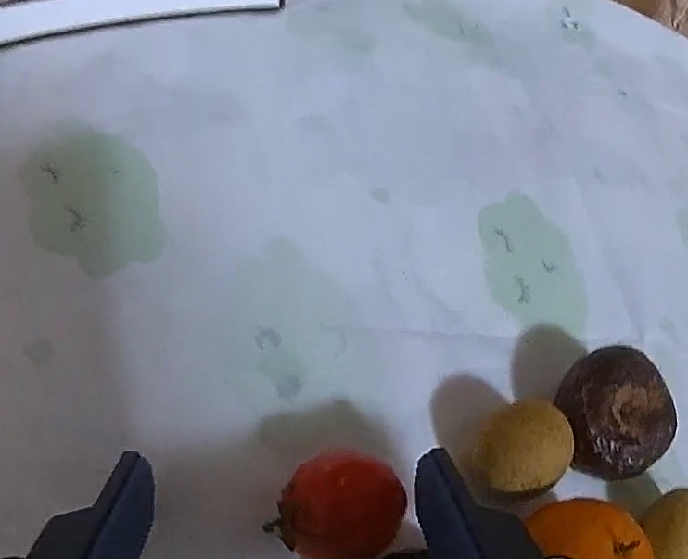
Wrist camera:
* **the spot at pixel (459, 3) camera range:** 32.9 cm
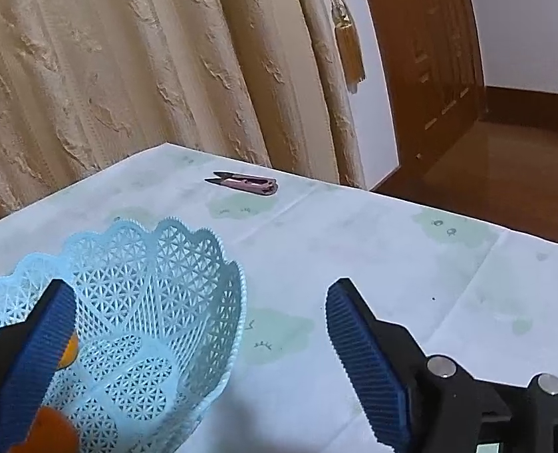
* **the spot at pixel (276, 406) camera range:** 19.1 cm
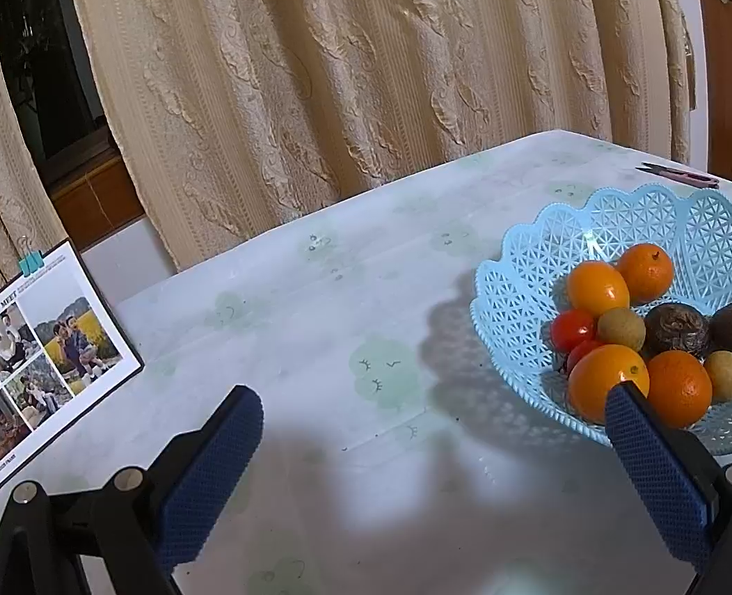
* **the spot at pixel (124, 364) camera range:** 36.4 cm
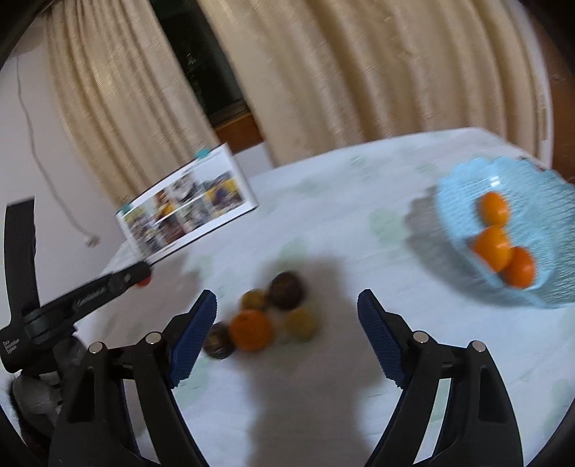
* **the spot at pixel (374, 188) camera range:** 32.1 cm
